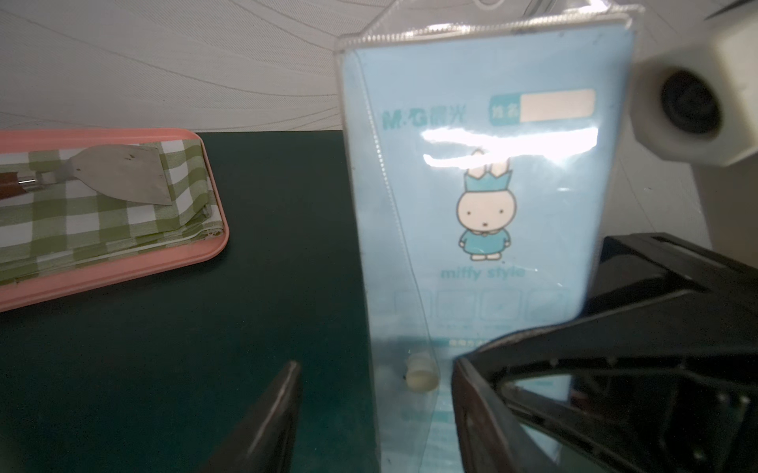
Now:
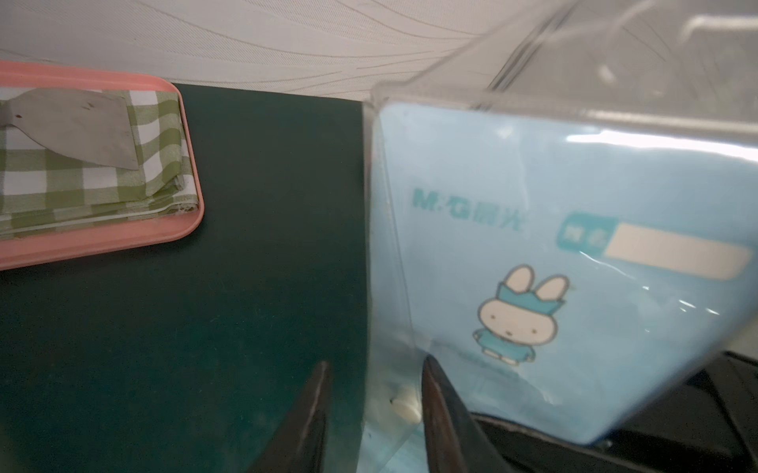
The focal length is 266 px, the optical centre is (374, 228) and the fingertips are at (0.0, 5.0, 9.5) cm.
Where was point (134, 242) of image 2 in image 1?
[172, 264]
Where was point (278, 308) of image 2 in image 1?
[300, 313]
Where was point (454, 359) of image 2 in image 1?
[452, 283]
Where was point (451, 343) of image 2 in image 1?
[446, 268]
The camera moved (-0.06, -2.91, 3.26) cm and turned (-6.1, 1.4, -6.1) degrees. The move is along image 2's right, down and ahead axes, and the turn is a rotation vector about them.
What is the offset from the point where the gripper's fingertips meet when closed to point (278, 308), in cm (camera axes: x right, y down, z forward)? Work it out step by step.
Match in image 1: (300, 313)
Lens distortion: small
Corrected for the turn = (300, 313) rotated by (6.1, -1.4, 6.1) degrees = (288, 275)
Disparity in y = 275 - 308 = -33 px
Pixels from centre = 275 - 228 = 47 px
Depth = (focal length · move down - pixels from centre · move ahead) / disparity = (266 · (-2.91) - 47 · 3.26) / (-33) = (-774.06 - 153.22) / (-33) = -927.28 / (-33) = 28.1 cm
Right of the camera ≈ -10.2 cm
Down from the camera ≈ 7.9 cm
Offset = (right, down, depth) - fingertips = (-10.2, 7.9, 28.1) - (0.0, 5.0, 9.5) = (-10.2, 2.9, 18.6) cm
Between the fingers? no
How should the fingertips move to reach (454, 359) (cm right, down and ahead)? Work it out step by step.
Match in image 1: (452, 283)
Lens distortion: small
Corrected for the turn = (452, 283) rotated by (6.1, -1.4, 6.1) degrees = (439, 261)
Disparity in y = 261 - 359 = -98 px
Pixels from centre = 261 - 228 = 33 px
Depth = (focal length · move down - pixels from centre · move ahead) / disparity = (266 · (-2.91) - 33 · 3.26) / (-98) = (-774.06 - 107.58) / (-98) = -881.64 / (-98) = 9.0 cm
Right of the camera ≈ 2.7 cm
Down from the camera ≈ 4.2 cm
Offset = (right, down, depth) - fingertips = (2.7, 4.2, 9.0) - (0.0, 5.0, 9.5) = (2.7, -0.8, -0.5) cm
Between the fingers? maybe
